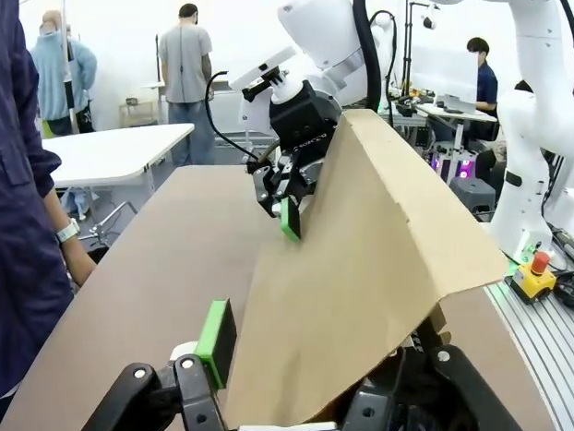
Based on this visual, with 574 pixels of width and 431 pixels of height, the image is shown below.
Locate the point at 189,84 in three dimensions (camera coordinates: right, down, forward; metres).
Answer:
(-0.807, -1.087, 2.551)

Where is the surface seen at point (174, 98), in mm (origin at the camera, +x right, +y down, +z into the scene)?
(-943, -987, 2592)

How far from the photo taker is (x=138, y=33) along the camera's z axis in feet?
10.760

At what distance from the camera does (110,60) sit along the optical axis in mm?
3377

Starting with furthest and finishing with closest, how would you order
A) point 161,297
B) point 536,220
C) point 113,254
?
point 536,220, point 113,254, point 161,297

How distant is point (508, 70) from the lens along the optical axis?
8.900 feet

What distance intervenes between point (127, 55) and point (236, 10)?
4.598ft

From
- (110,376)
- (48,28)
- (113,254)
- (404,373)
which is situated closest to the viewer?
(404,373)

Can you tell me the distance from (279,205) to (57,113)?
7.262 feet

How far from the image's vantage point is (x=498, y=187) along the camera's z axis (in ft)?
6.850

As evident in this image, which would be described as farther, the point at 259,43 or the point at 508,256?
the point at 259,43

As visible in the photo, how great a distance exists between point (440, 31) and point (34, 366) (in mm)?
3779

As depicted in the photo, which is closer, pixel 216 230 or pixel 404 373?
pixel 404 373

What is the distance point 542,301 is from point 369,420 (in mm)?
743

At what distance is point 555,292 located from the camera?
1.875 ft

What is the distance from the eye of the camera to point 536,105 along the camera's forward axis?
21.05 inches

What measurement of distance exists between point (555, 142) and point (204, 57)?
103.66 inches

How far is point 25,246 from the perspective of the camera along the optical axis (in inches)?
13.05

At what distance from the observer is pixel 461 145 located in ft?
7.612

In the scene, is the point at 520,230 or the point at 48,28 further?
the point at 48,28

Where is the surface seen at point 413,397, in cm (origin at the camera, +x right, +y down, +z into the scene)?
(4.0, 5.8, 9.0)

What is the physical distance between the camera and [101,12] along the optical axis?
3070 millimetres

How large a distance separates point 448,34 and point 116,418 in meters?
3.804
